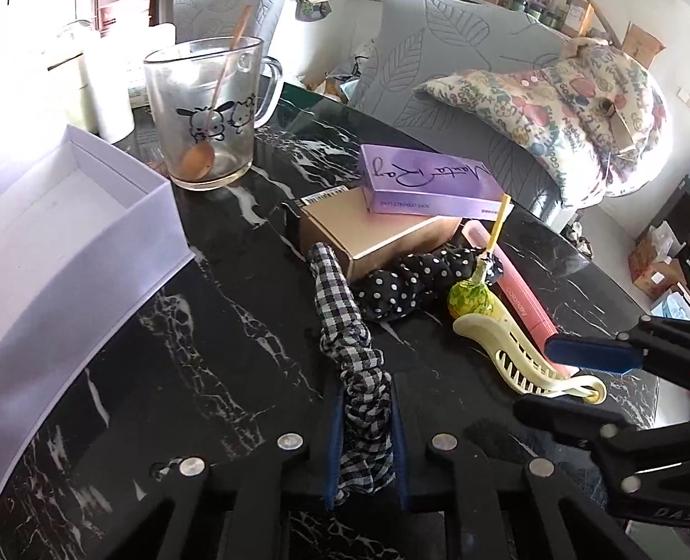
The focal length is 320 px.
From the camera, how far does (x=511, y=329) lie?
0.155 metres

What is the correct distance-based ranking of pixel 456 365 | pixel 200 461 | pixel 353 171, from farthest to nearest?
1. pixel 353 171
2. pixel 456 365
3. pixel 200 461

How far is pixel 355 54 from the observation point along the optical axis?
1.664 metres

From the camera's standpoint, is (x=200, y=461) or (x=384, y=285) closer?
(x=200, y=461)

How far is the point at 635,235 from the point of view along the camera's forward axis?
1701mm

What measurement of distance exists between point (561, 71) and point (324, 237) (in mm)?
411

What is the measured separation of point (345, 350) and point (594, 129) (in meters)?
0.402

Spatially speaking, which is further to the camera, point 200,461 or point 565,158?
point 565,158

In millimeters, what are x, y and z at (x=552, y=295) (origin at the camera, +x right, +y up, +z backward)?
(157, -10, -207)

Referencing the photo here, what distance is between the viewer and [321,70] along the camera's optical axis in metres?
1.921

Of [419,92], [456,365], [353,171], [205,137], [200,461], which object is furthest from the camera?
[419,92]

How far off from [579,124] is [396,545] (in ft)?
1.460

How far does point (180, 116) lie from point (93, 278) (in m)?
0.114

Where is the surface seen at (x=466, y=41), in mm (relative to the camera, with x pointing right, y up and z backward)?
(186, 387, -382)

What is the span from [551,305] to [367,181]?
0.525ft

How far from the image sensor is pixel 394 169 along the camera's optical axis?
0.172 meters

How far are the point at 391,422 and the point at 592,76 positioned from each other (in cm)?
46.6

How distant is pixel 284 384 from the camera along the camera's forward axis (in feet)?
0.479

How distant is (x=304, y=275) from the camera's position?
0.617ft

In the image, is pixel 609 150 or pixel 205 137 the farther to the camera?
pixel 609 150

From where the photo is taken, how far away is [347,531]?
0.106 m

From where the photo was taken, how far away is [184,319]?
16.0cm

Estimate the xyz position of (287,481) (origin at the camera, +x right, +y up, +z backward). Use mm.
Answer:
(-15, -49, -66)
